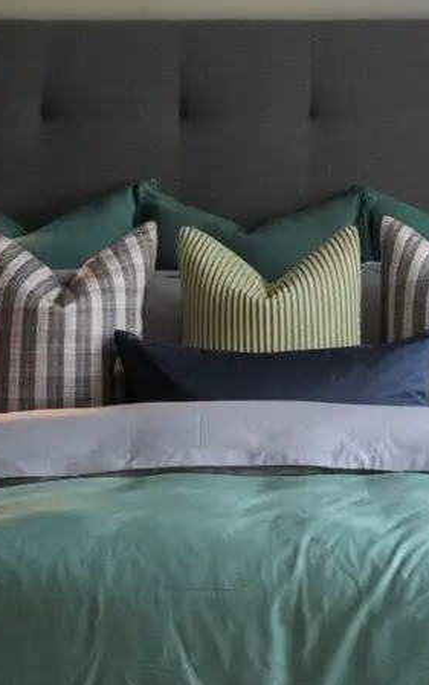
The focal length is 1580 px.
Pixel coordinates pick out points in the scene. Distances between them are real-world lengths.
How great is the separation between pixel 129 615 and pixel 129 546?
0.39 feet

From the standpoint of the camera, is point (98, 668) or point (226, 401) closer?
point (98, 668)

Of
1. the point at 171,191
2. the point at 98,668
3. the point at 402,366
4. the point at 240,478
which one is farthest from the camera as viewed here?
the point at 171,191

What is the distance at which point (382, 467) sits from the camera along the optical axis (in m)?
2.71

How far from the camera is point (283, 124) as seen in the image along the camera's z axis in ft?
14.1

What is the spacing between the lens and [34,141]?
431 centimetres

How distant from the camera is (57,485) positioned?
102 inches

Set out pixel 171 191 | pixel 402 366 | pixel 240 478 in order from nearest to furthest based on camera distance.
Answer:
pixel 240 478 → pixel 402 366 → pixel 171 191

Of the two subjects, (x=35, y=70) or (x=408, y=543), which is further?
(x=35, y=70)

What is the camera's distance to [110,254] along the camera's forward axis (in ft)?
12.6

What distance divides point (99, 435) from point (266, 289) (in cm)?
106

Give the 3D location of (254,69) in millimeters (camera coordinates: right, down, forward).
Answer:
(108, -737, 4283)

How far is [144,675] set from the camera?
2.07 metres

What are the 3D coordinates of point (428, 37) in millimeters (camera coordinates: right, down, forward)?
(577, -824, 4268)

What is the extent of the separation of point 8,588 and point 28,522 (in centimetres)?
15

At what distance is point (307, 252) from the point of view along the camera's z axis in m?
4.09

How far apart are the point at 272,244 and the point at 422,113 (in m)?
0.58

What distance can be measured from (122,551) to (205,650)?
197 mm

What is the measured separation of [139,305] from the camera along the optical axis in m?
3.81

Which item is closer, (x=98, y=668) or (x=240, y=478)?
(x=98, y=668)

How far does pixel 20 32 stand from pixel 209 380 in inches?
56.1

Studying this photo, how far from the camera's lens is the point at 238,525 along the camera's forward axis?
2263 mm

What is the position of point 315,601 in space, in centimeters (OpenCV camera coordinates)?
(14, 35, 211)
